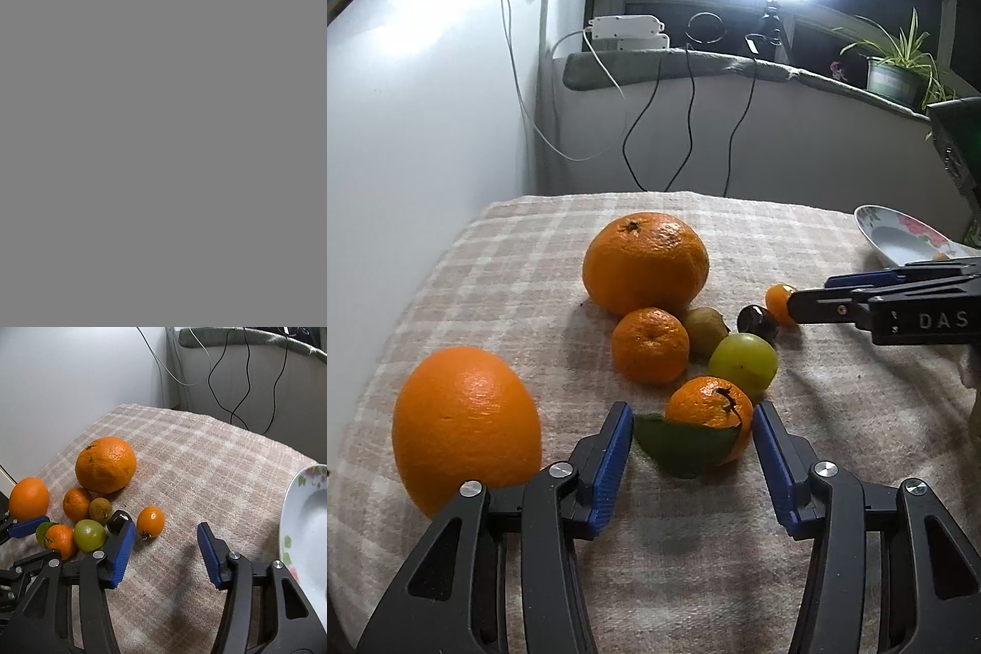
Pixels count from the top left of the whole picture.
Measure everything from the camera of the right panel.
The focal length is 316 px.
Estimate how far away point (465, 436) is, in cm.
7.3
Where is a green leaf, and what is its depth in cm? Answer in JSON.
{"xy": [685, 446], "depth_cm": 10.3}
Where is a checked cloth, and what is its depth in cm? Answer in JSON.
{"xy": [677, 562], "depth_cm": 9.4}
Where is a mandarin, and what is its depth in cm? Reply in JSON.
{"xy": [649, 345], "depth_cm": 14.0}
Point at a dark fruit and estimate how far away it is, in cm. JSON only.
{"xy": [757, 321], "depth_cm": 17.1}
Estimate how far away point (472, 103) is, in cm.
23.1
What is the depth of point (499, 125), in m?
0.309
